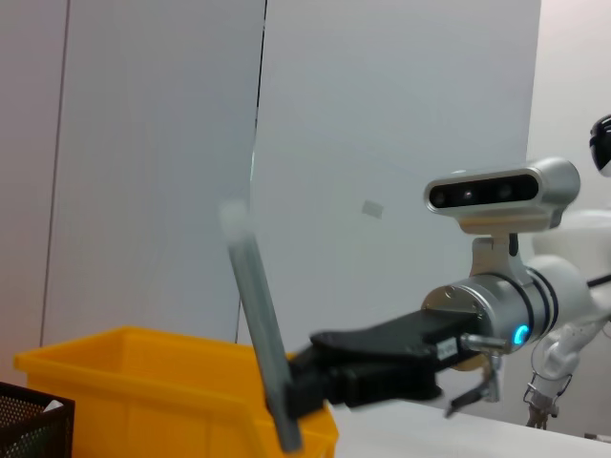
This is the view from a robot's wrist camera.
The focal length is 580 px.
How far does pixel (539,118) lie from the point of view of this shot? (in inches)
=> 87.9 in
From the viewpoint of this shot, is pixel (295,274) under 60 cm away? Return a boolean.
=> False
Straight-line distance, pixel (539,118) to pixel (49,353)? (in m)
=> 2.161 m
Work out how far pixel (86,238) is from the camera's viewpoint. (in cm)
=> 58.5 cm
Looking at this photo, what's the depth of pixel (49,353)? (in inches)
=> 17.8 in
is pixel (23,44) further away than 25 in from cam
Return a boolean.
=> False
